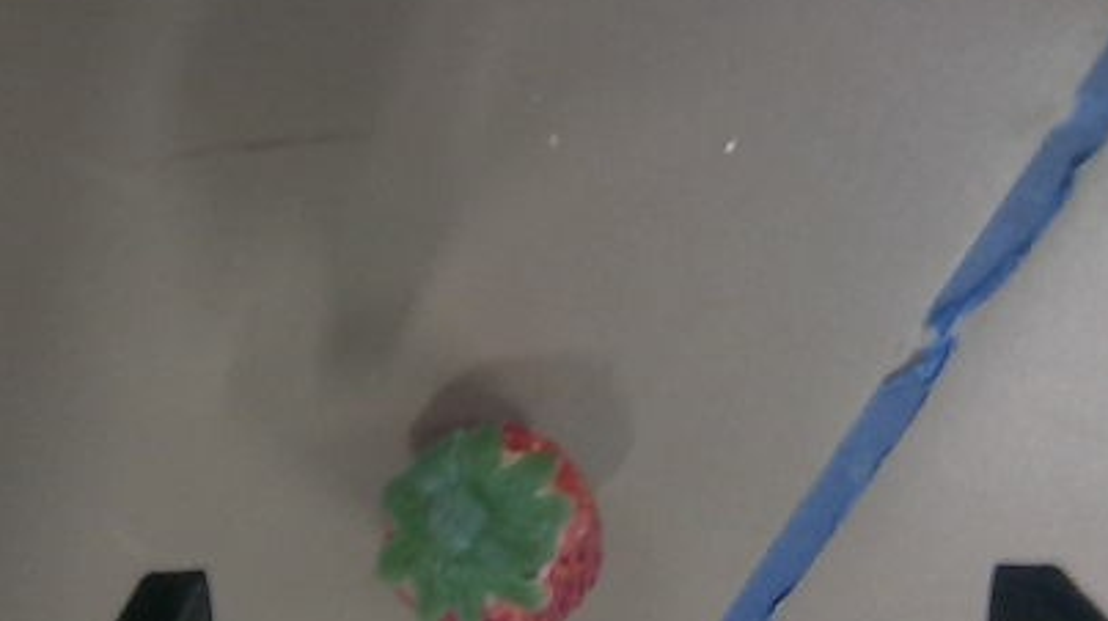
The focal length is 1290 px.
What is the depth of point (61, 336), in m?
0.17
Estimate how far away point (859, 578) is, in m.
0.23
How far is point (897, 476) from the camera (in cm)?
21.7
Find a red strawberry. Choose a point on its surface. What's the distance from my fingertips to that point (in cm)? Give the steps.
Where the fingertips would meet: pixel (595, 598), depth ≈ 15.9 cm
Red strawberry: pixel (496, 534), depth ≈ 17.3 cm
Ahead = object depth - fingertip depth = 17.3 - 15.9 = 1.4 cm
Right of the fingertips ≈ -1.2 cm
Down from the fingertips ≈ -0.5 cm
Distance = sqrt(ahead^2 + right^2 + down^2) = sqrt(1.4^2 + (-1.2)^2 + (-0.5)^2) = 1.9 cm
